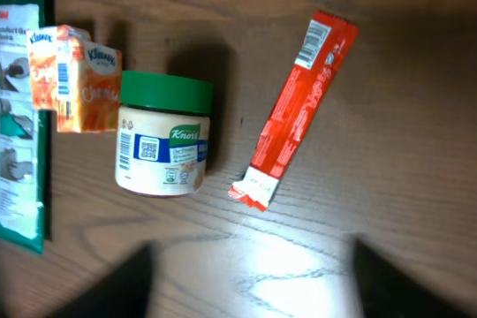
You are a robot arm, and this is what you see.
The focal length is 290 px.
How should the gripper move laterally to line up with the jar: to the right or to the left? left
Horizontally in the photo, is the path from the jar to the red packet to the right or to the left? right
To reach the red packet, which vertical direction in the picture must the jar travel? up
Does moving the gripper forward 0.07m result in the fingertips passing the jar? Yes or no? no
